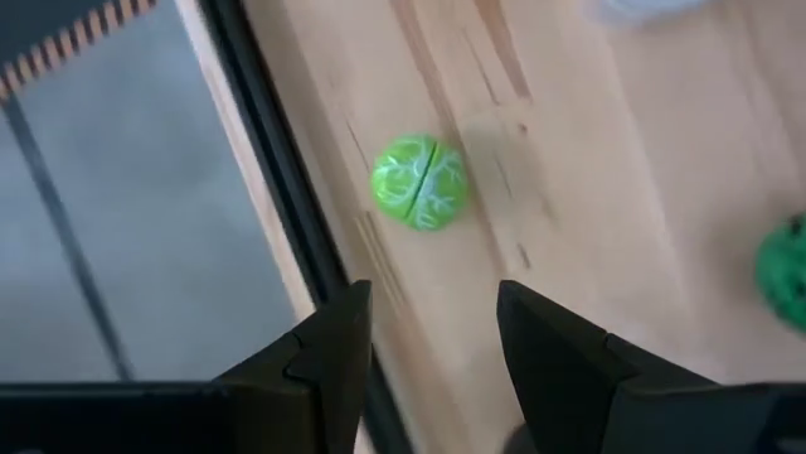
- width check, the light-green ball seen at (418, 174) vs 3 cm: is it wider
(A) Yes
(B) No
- A
